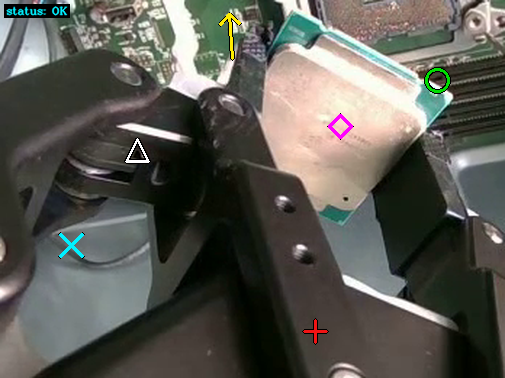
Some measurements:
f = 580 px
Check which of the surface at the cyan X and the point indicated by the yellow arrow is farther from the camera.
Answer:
the surface at the cyan X
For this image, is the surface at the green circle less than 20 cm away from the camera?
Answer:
no
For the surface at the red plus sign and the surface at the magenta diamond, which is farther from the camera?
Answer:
the surface at the magenta diamond
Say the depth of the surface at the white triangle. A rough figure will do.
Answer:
11 cm
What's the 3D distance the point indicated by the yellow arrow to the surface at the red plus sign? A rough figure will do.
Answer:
20 cm
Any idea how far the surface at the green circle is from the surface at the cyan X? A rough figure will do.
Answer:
20 cm
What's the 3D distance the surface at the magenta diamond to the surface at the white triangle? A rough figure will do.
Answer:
6 cm
